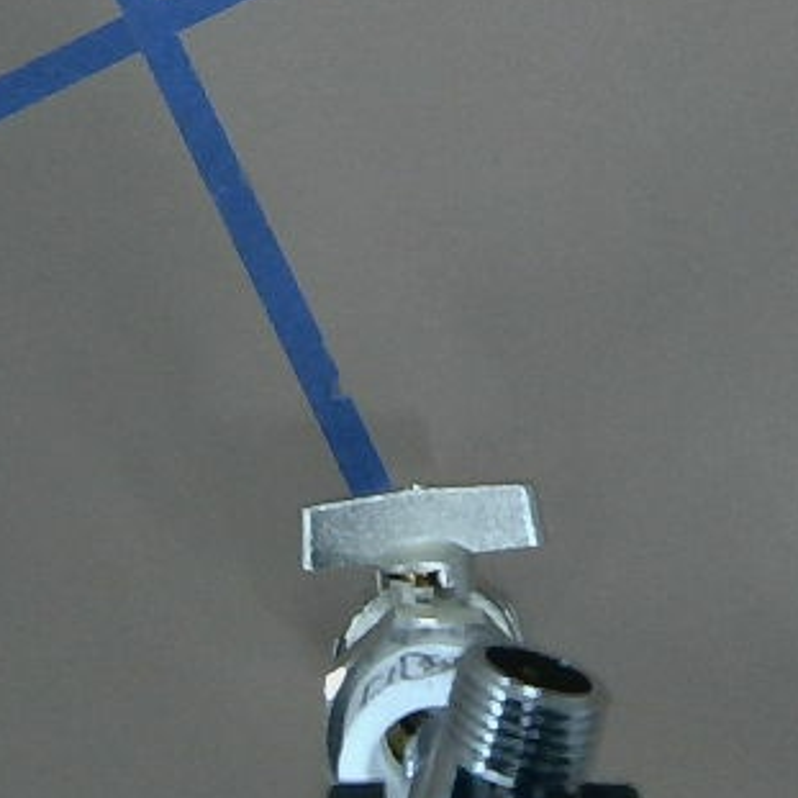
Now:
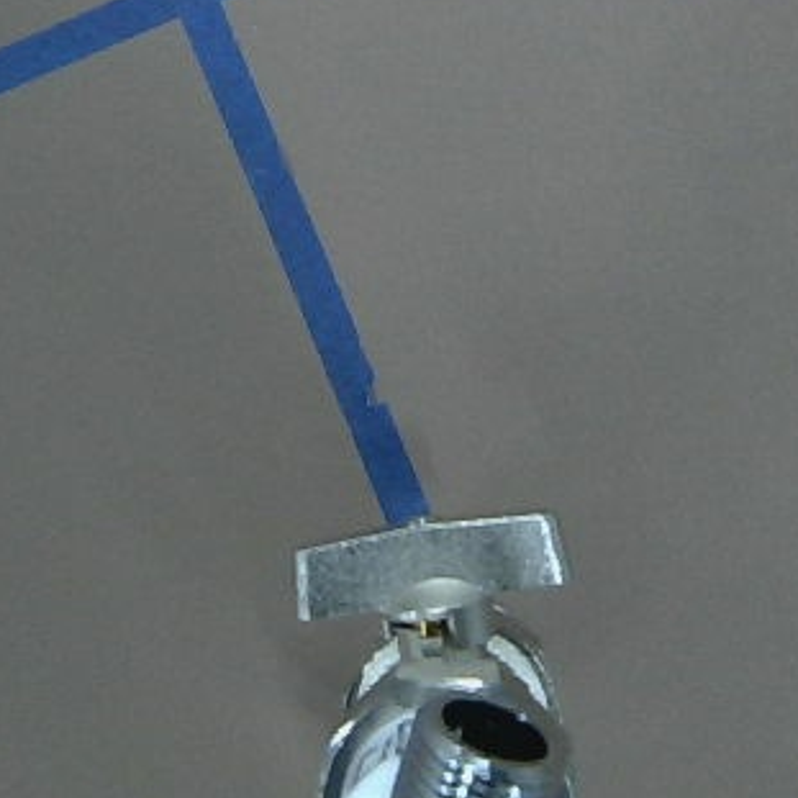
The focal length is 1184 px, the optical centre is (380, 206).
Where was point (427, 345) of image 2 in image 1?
[384, 339]
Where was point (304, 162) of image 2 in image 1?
[263, 179]
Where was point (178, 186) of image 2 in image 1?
[149, 206]
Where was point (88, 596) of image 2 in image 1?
[90, 583]
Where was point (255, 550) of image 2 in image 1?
[238, 533]
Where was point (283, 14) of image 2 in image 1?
[236, 43]
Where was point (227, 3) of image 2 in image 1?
[184, 36]
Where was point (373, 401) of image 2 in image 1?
[338, 395]
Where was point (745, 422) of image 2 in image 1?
[674, 393]
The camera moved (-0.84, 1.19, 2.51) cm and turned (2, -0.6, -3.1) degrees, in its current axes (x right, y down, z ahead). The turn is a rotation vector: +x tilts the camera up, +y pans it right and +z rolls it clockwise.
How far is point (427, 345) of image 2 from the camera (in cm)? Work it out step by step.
Match in image 1: (384, 339)
Lens distortion: small
Corrected for the turn = (384, 339) rotated by (-2, 0.6, 3.1) degrees = (388, 381)
Disparity in x = 388 - 427 = -39 px
Pixels from centre = 388 - 380 = 8 px
Depth = (focal length * move right - pixels from centre * move ahead) / disparity = (1184 * (-0.84) - 8 * 2.51) / (-39) = (-994.56 - 20.08) / (-39) = -1014.64 / (-39) = 26.0 cm
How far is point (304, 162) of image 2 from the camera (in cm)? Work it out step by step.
Match in image 1: (263, 179)
Lens distortion: small
Corrected for the turn = (263, 179) rotated by (-2, 0.6, 3.1) degrees = (276, 214)
Disparity in y = 214 - 162 = 52 px
Pixels from centre = 214 - 206 = 8 px
Depth = (focal length * move down - pixels from centre * move ahead) / disparity = (1184 * 1.19 - 8 * 2.51) / 52 = (1408.96 - 20.08) / 52 = 1388.88 / 52 = 26.7 cm
